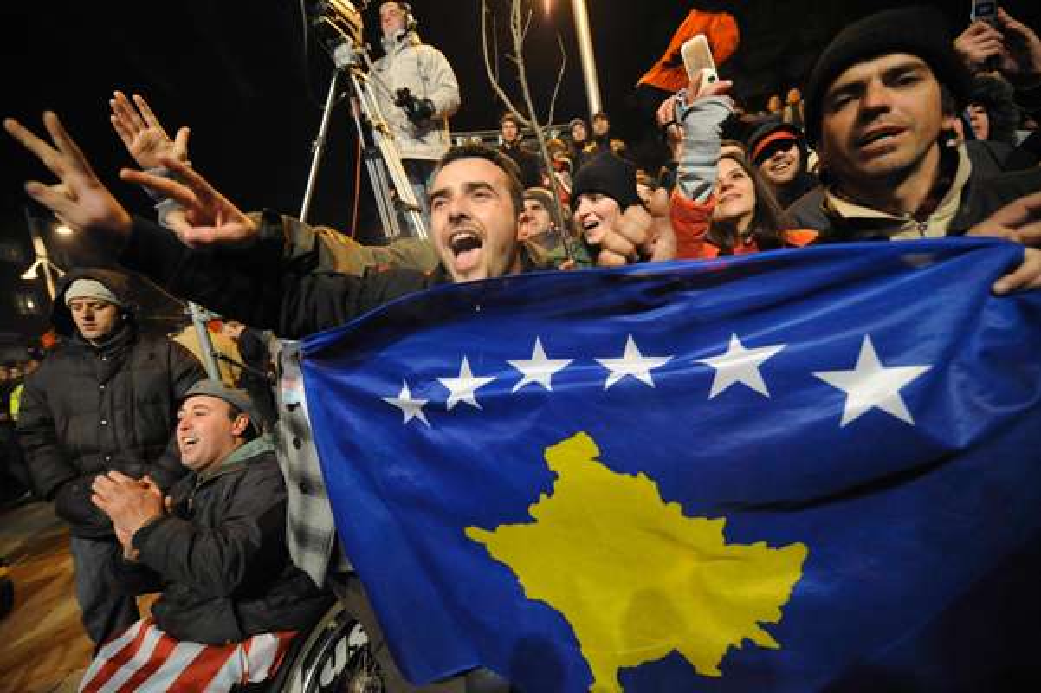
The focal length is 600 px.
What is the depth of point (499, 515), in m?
1.389
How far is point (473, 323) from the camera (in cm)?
141.4
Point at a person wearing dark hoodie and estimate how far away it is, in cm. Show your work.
Location: (101, 425)
Opposite edges: (94, 640), (108, 272)
Size in pixels = sqrt((108 - 94)^2 + (640 - 272)^2) = 368 px
True size: about 150.3 cm
Distance from the camera = focal length * true size / size in pixels = 600 * 150.3 / 368 = 245.1 cm
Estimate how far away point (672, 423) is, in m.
1.243
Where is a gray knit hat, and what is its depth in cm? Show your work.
Location: (226, 395)
Opposite edges: (193, 385), (258, 414)
Size in pixels = sqrt((258 - 193)^2 + (414 - 385)^2) = 71 px
True size: about 24.7 cm
Distance from the camera = focal length * true size / size in pixels = 600 * 24.7 / 71 = 208.7 cm
